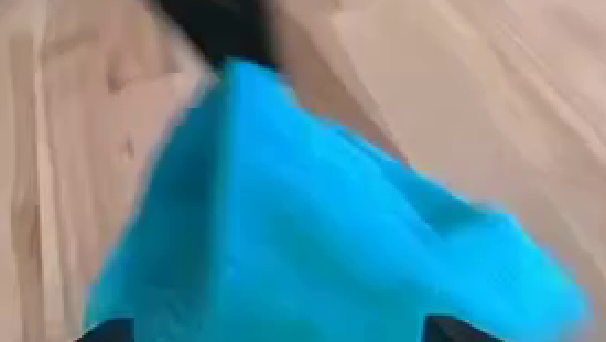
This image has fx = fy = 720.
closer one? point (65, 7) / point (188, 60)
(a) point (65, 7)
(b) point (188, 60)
(b)
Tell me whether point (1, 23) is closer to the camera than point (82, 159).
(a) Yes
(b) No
(b)
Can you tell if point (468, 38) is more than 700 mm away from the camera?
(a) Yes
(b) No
(b)
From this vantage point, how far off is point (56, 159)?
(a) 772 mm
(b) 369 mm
(b)
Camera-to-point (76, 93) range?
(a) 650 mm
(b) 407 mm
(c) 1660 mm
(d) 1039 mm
(b)
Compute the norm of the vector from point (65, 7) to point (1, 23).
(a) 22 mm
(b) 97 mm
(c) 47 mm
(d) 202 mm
(c)
